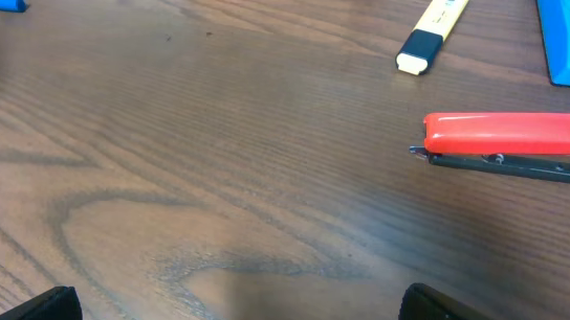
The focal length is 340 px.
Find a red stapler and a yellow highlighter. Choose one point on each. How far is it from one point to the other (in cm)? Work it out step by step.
Red stapler: pixel (502, 136), depth ≈ 18.4 cm
Yellow highlighter: pixel (418, 52), depth ≈ 24.9 cm
Offset in the image plane ≈ 7.2 cm
Depth offset = 24.9 - 18.4 = 6.5 cm
Straight-line distance = sqrt(offset in the image plane^2 + depth offset^2) = sqrt(7.2^2 + 6.5^2) = 9.7 cm
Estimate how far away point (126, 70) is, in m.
0.30
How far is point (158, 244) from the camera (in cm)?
20.9
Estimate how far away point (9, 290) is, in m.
0.20
